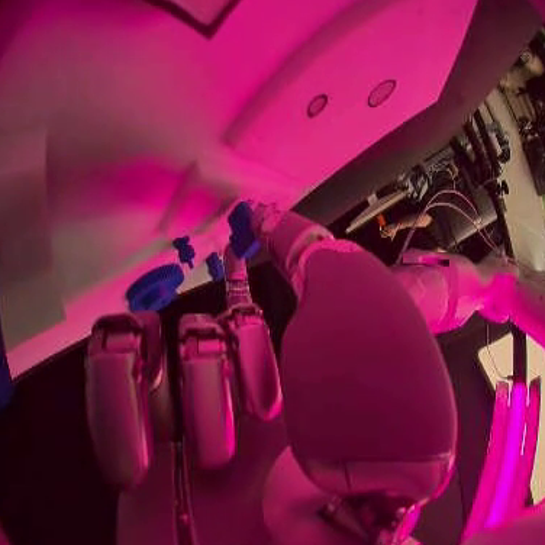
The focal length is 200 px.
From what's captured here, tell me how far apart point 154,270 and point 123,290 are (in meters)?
0.034

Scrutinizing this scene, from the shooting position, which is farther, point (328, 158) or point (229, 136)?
point (328, 158)

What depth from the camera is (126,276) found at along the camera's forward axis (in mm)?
135

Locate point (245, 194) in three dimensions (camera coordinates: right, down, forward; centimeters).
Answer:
(-2.0, -4.6, 14.0)

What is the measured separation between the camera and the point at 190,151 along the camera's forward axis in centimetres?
8.1

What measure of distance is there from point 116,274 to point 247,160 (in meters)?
0.117

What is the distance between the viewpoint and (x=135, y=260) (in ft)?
0.417

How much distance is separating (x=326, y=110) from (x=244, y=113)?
0.158 ft

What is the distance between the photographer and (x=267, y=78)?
67 mm

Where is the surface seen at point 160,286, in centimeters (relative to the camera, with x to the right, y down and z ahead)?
(-10.7, 0.9, 16.8)

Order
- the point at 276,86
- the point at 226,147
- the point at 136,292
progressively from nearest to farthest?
the point at 276,86 → the point at 226,147 → the point at 136,292

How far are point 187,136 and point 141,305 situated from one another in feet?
0.498

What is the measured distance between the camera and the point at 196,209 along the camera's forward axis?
117 mm

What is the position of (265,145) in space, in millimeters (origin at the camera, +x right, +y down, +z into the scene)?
(-4, -56, 100)

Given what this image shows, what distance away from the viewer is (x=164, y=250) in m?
0.147

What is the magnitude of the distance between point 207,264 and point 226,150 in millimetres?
153

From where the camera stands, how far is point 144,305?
0.560 feet

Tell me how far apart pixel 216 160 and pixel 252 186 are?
44mm

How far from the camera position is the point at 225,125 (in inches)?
3.13

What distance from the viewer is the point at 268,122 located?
84 mm

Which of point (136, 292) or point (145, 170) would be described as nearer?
point (145, 170)

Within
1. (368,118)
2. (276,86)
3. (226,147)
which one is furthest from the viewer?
(368,118)

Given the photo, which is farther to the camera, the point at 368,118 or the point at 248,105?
the point at 368,118
